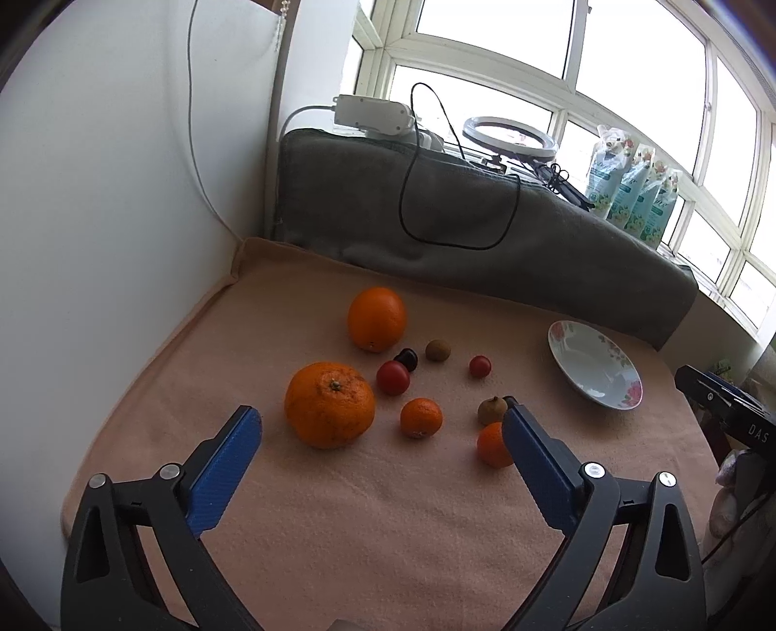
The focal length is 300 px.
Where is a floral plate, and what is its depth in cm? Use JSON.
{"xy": [596, 367], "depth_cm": 36.8}
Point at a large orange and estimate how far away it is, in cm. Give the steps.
Location: (378, 314)
Edges: (377, 287), (377, 352)
Apparent span = 352 - 287 = 65 px
True span ≈ 7.0 cm
Depth = focal length * true span / apparent span = 300 * 7.0 / 65 = 32.3 cm
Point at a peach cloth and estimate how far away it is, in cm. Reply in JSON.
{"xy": [389, 531], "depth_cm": 17.7}
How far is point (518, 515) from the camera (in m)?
0.191
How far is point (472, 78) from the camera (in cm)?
79.5
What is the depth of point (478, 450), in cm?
23.6
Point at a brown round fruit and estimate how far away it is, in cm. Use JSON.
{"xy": [491, 410], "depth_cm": 26.3}
